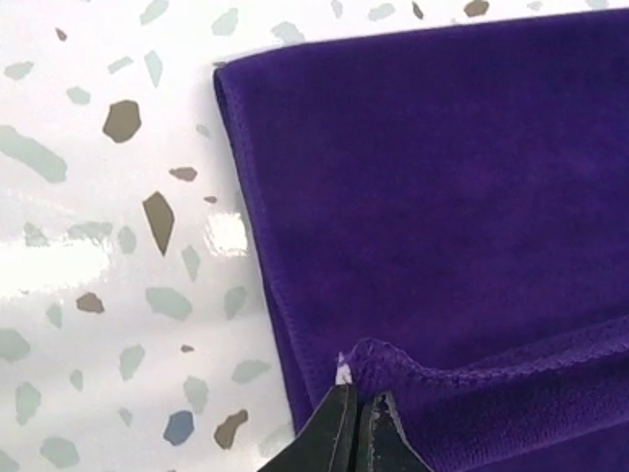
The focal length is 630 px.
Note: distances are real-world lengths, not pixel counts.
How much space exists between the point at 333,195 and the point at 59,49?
129mm

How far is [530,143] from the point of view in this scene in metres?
0.305

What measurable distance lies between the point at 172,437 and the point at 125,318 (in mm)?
56

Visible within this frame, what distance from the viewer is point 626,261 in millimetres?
298

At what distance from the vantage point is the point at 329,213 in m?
0.289

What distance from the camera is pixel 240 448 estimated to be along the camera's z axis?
284mm

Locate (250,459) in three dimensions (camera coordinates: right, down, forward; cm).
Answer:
(-2.9, 10.2, 28.4)

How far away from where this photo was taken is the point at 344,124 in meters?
0.292

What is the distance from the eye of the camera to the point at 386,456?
95 millimetres

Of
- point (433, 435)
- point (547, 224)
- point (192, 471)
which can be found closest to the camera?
point (433, 435)

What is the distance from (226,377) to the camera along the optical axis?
28.6cm

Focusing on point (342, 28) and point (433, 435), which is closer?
point (433, 435)

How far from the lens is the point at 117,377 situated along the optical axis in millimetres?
279

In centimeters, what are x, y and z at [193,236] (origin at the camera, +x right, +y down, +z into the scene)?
(-5.2, 0.1, 28.9)

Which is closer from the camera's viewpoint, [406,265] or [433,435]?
[433,435]

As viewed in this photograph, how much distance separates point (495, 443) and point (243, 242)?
0.162m

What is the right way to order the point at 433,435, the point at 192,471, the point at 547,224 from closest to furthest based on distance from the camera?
the point at 433,435 < the point at 192,471 < the point at 547,224

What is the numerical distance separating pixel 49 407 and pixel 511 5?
0.944 ft

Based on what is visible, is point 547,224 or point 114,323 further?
point 547,224

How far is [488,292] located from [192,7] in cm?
18.5

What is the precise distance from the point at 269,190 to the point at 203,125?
0.135ft

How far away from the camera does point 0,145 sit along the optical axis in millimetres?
280

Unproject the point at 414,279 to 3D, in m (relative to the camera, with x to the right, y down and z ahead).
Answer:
(0.046, 0.020, 0.290)
